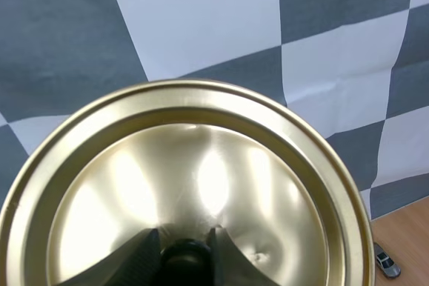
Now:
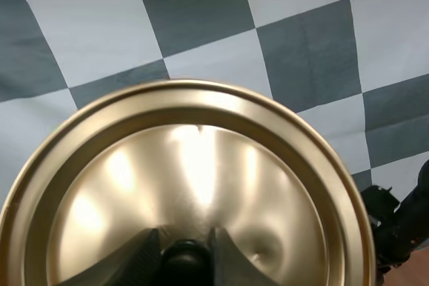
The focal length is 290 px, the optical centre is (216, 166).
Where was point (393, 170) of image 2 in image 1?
[408, 121]
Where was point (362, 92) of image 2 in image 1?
[410, 7]
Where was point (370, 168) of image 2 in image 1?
[384, 119]
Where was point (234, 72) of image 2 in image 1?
out of view
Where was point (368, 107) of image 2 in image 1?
[410, 32]
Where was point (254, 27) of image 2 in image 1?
out of view
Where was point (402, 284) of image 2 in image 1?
[389, 245]
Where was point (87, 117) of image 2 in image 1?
moved
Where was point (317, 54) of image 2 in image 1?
out of view
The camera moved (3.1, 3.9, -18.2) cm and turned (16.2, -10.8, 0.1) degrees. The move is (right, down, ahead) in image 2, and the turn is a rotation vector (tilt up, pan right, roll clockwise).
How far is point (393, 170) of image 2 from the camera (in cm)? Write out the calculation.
Match in image 1: (408, 121)
Lens distortion: small
With the camera's turn undone = (408, 121) rotated by (-16.2, 10.8, -0.1) degrees = (498, 203)
Shift in x = 498 − 393 = 105 px
Pixels from centre = 498 − 216 = 282 px
Depth = (focal length × move right − pixels from centre × move ahead) / shift = (290 × 3.1 − 282 × (-18.2)) / 105 = (899 − (-5132.4)) / 105 = 6031.4 / 105 = 57.4 cm
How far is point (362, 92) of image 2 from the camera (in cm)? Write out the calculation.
Match in image 1: (410, 7)
Lens distortion: small
With the camera's turn undone = (410, 7) rotated by (-16.2, 10.8, -0.1) degrees = (471, 86)
Shift in x = 471 − 362 = 109 px
Pixels from centre = 471 − 216 = 255 px
Depth = (focal length × move right − pixels from centre × move ahead) / shift = (290 × 3.1 − 255 × (-18.2)) / 109 = (899 − (-4641)) / 109 = 5540 / 109 = 50.8 cm
